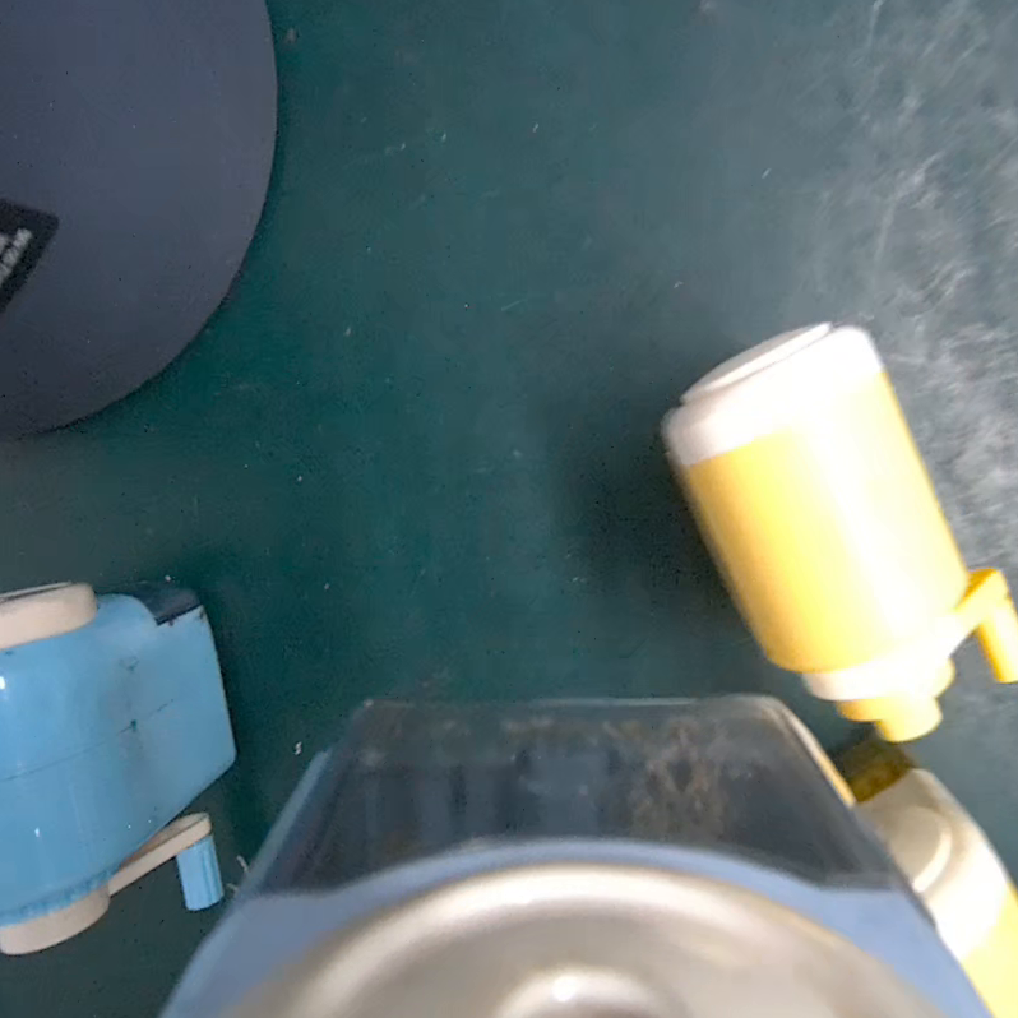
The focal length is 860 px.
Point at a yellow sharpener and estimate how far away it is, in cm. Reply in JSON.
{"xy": [787, 436], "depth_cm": 17.1}
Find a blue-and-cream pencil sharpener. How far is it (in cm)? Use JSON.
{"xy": [40, 718], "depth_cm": 19.7}
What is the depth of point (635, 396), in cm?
25.5
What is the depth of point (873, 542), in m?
0.173
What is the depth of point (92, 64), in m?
0.163
